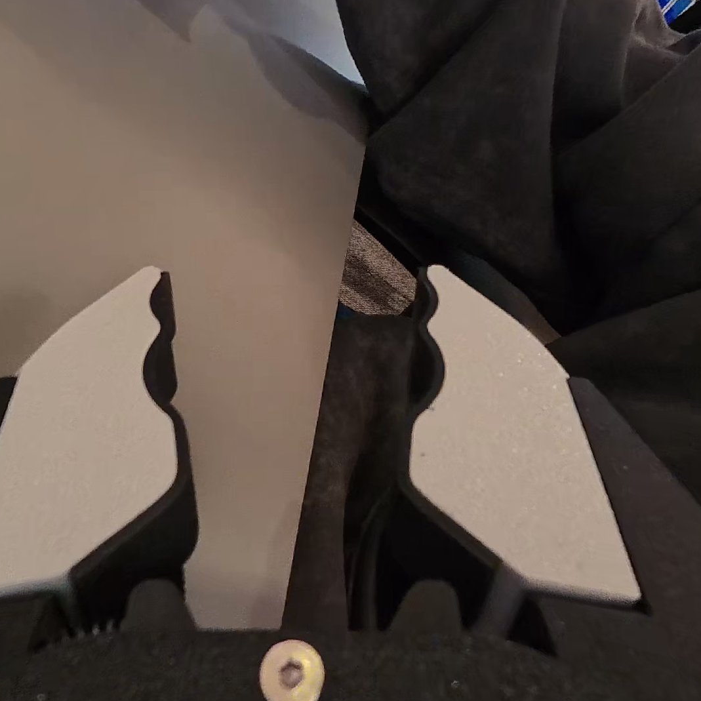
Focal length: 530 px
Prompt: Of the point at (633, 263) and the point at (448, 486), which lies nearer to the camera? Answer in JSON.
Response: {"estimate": "point at (448, 486)"}

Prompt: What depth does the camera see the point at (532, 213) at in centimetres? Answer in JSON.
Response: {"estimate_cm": 35.9}

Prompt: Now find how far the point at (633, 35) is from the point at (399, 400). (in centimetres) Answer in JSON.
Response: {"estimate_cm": 26.6}

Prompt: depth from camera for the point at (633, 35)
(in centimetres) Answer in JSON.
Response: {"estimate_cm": 31.9}

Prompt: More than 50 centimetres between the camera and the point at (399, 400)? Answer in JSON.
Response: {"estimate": false}

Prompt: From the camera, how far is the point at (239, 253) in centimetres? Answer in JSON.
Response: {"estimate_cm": 24.5}

